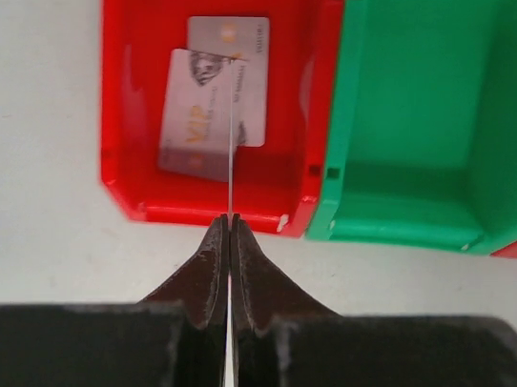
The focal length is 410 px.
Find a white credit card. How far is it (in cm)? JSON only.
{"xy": [206, 87], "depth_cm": 28.4}
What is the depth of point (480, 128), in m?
0.274
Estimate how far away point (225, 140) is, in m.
0.292
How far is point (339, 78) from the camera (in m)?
0.204
